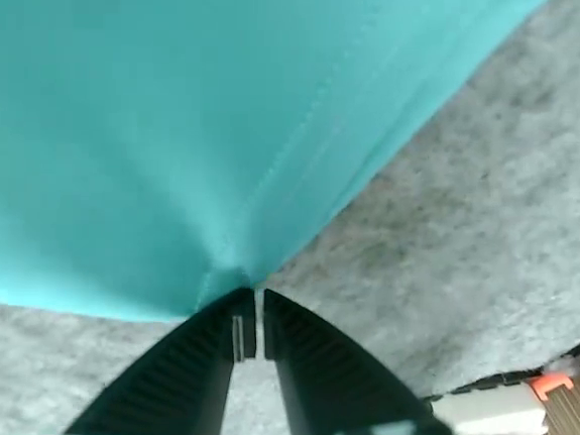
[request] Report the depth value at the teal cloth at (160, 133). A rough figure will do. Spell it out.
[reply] Ten centimetres.
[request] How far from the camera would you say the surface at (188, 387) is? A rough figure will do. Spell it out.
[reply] Nine centimetres.
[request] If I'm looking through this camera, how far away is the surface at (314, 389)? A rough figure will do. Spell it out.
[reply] Nine centimetres.
